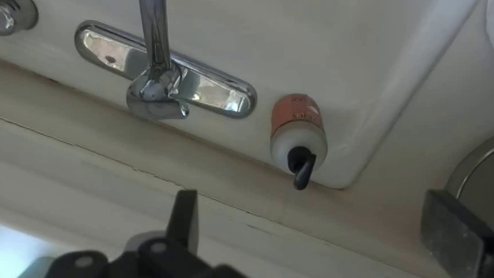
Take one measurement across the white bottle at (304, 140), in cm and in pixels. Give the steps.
Actual size: about 6.3 cm
Opposite edges: (270, 147), (325, 136)
Size in the image = sqrt((325 - 270)^2 + (147 - 136)^2) = 56 px
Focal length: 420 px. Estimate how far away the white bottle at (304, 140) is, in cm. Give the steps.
Depth = focal length * actual size / size in the image = 420 * 6.3 / 56 = 47.2 cm
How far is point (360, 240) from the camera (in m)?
0.591
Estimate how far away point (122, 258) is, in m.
0.118
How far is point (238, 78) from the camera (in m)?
0.565
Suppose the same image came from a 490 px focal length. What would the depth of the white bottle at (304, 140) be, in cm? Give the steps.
Depth = focal length * actual size / size in the image = 490 * 6.3 / 56 = 55.1 cm
